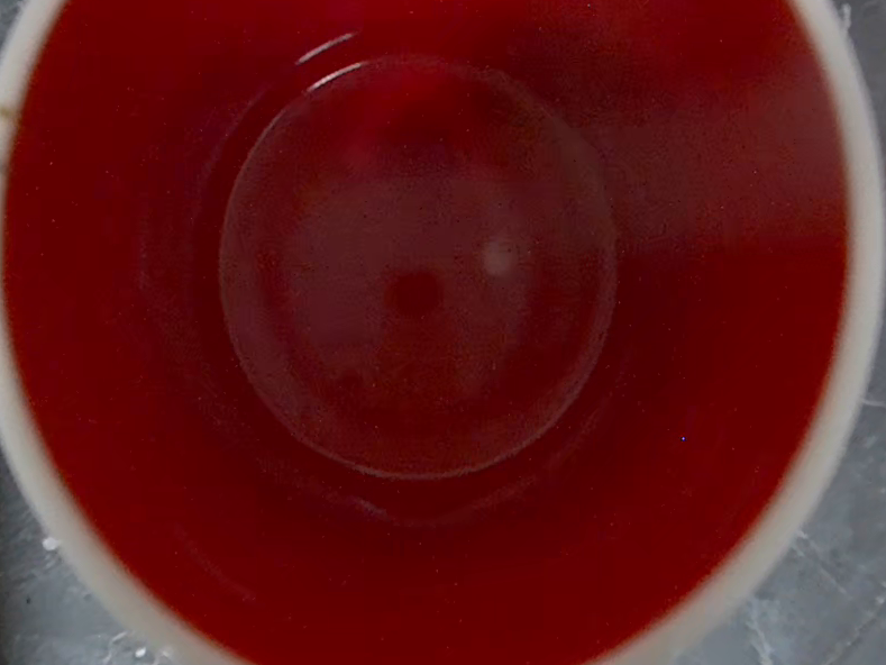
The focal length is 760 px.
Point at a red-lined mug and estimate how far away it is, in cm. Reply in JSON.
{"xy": [422, 246], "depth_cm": 13.8}
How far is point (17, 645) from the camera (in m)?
0.14
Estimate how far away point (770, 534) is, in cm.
6.7
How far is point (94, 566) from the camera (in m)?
0.07
